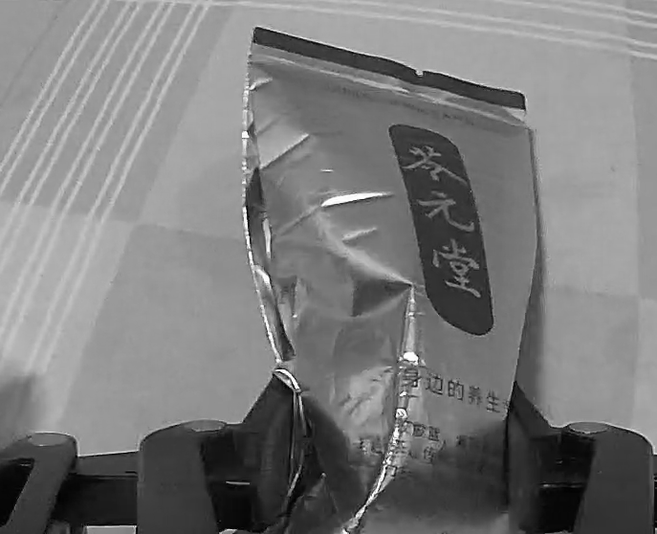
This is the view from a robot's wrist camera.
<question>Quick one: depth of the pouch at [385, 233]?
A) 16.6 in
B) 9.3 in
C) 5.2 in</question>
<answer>C) 5.2 in</answer>
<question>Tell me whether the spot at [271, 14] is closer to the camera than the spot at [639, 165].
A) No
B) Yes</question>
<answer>A) No</answer>
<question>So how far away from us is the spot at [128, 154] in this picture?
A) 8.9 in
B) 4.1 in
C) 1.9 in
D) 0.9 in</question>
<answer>A) 8.9 in</answer>
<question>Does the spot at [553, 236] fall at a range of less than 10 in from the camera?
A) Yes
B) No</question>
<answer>A) Yes</answer>
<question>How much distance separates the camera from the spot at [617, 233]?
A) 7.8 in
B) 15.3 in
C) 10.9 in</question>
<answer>A) 7.8 in</answer>
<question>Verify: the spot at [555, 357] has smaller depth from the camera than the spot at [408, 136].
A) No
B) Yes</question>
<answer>A) No</answer>
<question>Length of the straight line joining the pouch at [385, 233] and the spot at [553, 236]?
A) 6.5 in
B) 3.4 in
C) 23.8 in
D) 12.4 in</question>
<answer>B) 3.4 in</answer>
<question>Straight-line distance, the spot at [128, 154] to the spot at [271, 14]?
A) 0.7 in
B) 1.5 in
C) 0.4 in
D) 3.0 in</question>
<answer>D) 3.0 in</answer>
